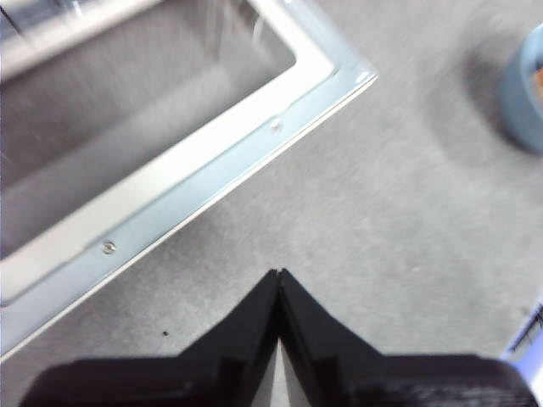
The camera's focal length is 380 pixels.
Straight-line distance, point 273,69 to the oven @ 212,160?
The distance is about 119 millimeters.
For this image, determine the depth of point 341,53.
Approximately 269 millimeters.
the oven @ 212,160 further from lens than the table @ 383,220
no
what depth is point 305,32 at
Somewhere near 269 millimeters.
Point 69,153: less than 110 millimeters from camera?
no
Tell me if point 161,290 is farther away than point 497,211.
no
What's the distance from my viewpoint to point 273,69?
Roughly 308 millimeters.
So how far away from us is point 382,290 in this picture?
The depth is 282 millimeters.
